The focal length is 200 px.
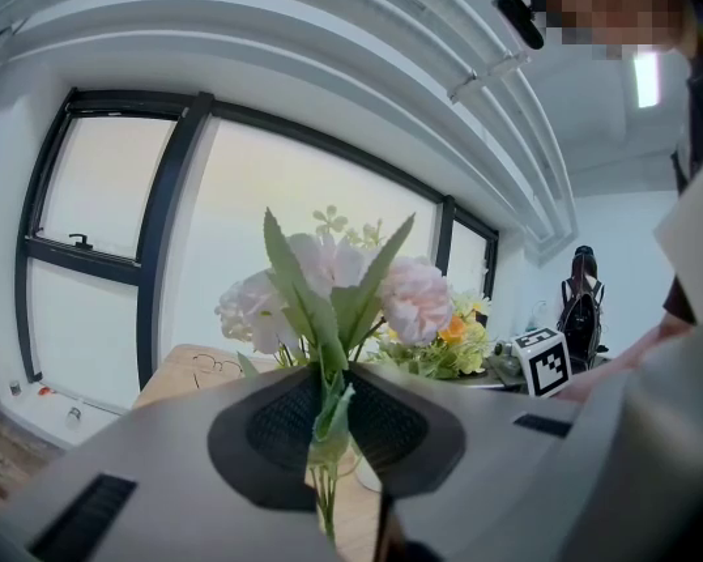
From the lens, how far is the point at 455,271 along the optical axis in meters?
1.537

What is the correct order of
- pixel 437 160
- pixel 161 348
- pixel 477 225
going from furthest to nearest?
pixel 477 225, pixel 437 160, pixel 161 348

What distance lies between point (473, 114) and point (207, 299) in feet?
5.189

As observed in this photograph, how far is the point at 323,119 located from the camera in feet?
2.411

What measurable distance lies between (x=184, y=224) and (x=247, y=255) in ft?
1.071

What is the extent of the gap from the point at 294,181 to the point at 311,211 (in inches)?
6.94

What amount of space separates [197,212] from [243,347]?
68.3 cm

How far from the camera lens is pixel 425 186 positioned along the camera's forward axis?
3.993ft

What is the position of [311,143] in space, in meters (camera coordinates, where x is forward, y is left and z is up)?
(0.857, 0.191, 0.708)

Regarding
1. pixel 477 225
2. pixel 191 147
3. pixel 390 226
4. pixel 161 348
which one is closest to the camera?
pixel 191 147

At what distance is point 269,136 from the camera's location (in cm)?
77.9

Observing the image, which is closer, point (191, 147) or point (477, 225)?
point (191, 147)

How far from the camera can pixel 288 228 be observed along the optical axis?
2.961 feet

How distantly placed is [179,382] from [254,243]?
0.659 meters

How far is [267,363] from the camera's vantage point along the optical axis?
565 millimetres

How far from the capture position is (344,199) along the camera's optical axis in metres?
1.026

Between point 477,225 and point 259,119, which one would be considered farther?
point 477,225

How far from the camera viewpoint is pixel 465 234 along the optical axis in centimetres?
154.8

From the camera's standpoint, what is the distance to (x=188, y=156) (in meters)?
0.579

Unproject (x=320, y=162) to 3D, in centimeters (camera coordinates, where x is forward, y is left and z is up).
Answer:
(92.9, 15.3, 62.8)

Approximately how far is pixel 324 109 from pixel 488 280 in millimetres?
1975

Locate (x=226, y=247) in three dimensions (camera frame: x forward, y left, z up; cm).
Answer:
(77.8, 56.4, 14.6)

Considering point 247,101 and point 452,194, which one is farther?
point 452,194
